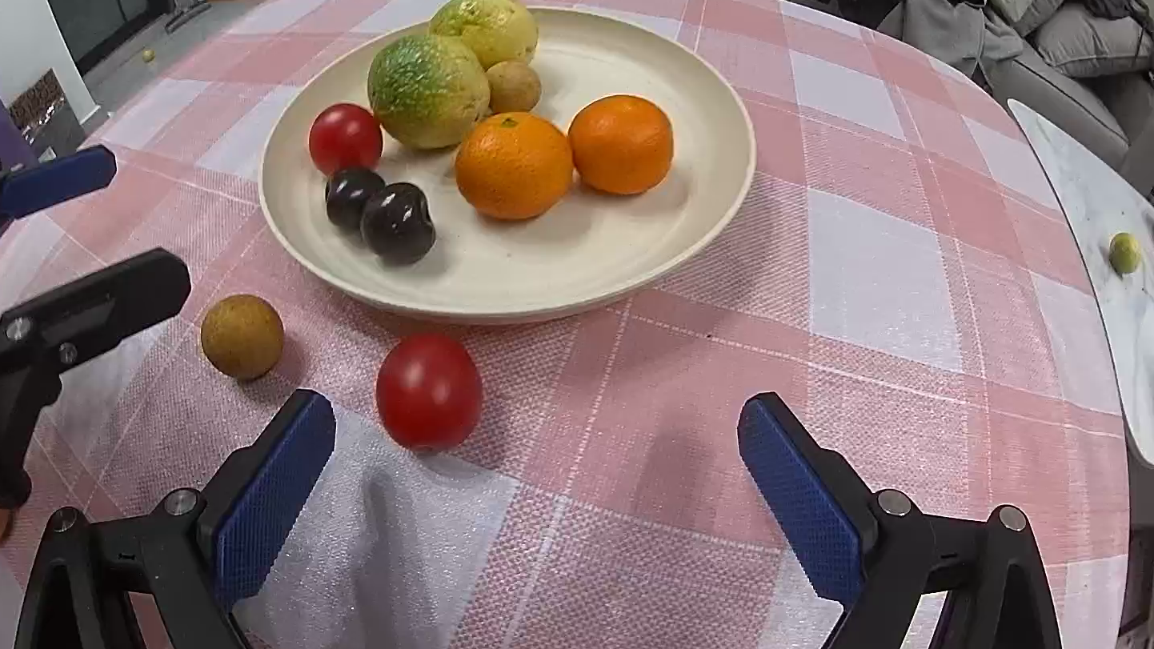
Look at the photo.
Query: What's farther from the viewpoint: the shallow cream plate or the brown round fruit at (240, 338)?
Options: the brown round fruit | the shallow cream plate
Result: the shallow cream plate
Query: Tell me how wide the red tomato at (426, 382) is. No need to be exact.
Result: 1 in
Query: What's the depth of the red tomato at (426, 382) in this frame?
Options: 5 in | 10 in
Result: 5 in
